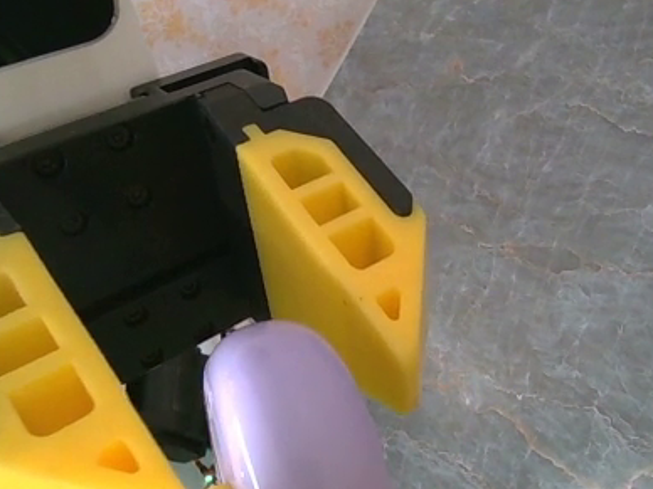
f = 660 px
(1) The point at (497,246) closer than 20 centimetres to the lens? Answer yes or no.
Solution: No
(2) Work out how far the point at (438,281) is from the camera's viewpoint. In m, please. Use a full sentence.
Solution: The depth of the point at (438,281) is 0.470 metres.
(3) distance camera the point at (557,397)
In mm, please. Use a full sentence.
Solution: Looking through the camera, the point at (557,397) is about 363 millimetres away.
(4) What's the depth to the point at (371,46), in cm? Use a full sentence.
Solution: Looking through the camera, the point at (371,46) is about 64.8 centimetres away.
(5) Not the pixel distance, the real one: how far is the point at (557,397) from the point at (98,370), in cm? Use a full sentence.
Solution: Measured point to point, the point at (557,397) and the point at (98,370) are 31.4 centimetres apart.
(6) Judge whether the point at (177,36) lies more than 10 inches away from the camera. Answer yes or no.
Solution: Yes
